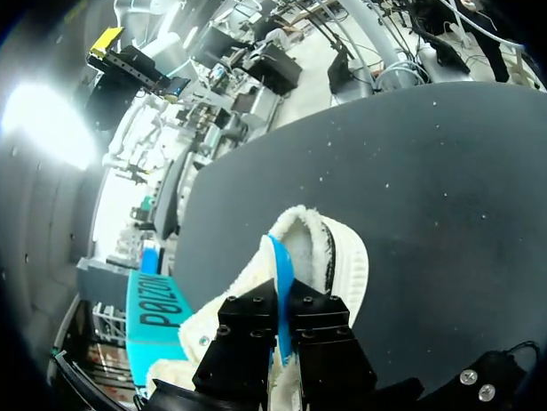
Judging by eye, the shoe at column 344, row 259 is 4.4in from the camera.
The distance from the point at column 210, row 209 to the blue insole at column 279, row 280 is 13.4in.
The distance from the camera to the blue insole at column 279, row 280 is 3.9in.
From the lens, the point at column 416, row 119 is about 4.7in away.
Given the point at column 362, row 216 and the point at column 210, row 209, the farther one from the lens is the point at column 210, row 209.
